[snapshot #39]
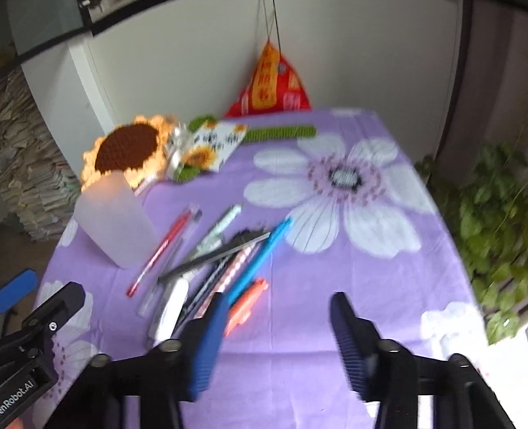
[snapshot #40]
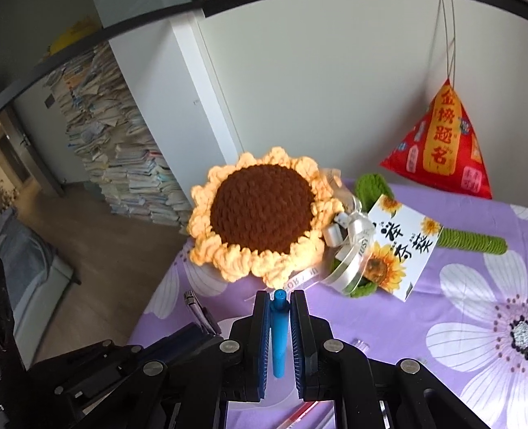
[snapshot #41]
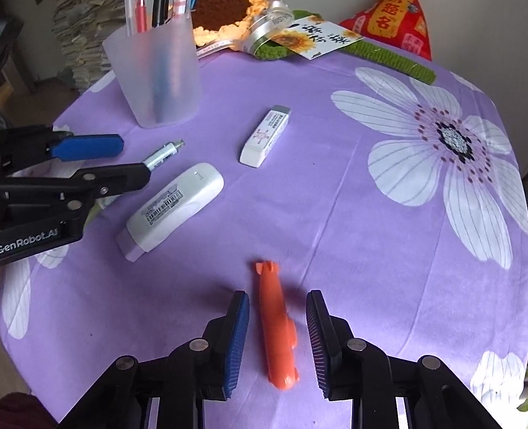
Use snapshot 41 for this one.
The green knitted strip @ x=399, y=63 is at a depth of 25 cm.
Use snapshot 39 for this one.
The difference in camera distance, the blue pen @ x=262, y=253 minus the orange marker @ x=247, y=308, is 4 cm.
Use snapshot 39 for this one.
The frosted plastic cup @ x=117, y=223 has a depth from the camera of 23 cm.
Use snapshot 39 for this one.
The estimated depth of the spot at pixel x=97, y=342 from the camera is 21 cm.
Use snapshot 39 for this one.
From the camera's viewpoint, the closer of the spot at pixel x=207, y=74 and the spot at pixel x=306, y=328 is the spot at pixel x=306, y=328.
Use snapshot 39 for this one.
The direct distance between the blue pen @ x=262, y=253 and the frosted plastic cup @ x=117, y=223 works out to 16 cm.
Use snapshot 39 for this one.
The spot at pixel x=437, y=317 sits 18 cm from the camera.
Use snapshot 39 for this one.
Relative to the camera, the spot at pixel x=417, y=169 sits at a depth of 54 cm.
